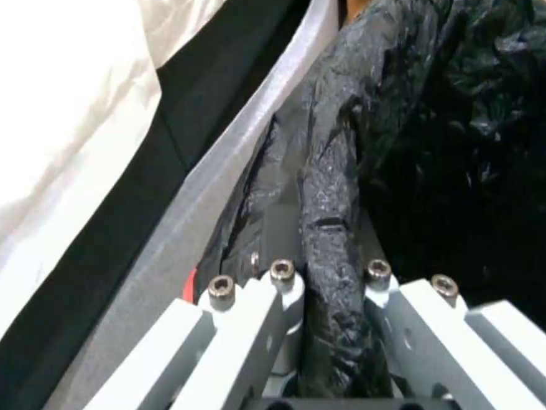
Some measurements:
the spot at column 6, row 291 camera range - 22.6 cm.
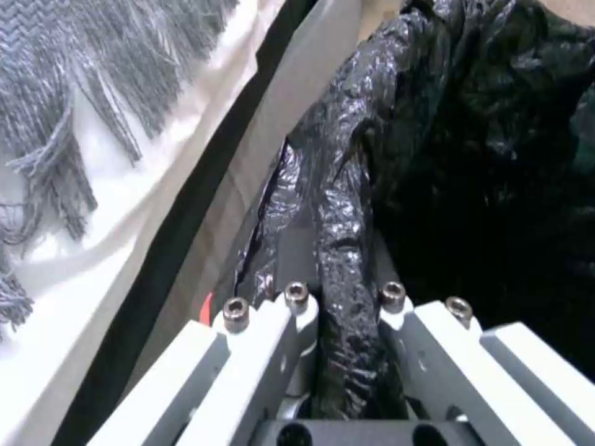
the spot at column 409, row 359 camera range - 8.6 cm.
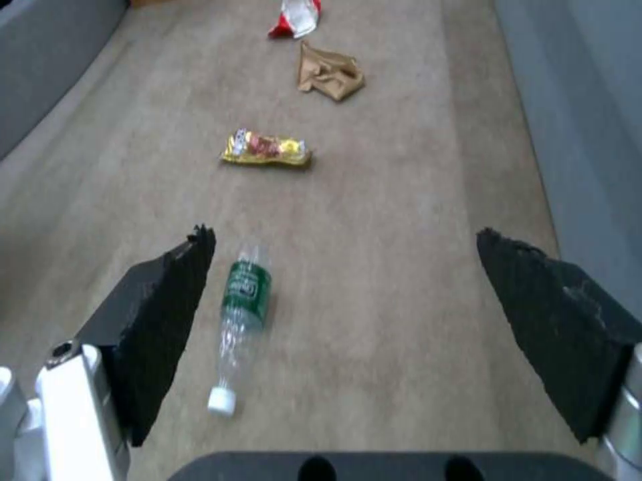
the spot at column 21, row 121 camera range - 86.8 cm.
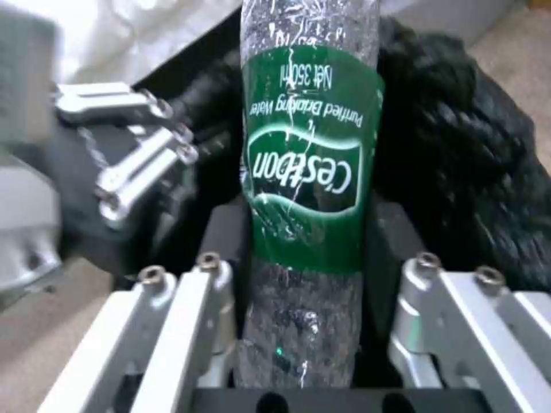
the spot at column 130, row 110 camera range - 16.3 cm.
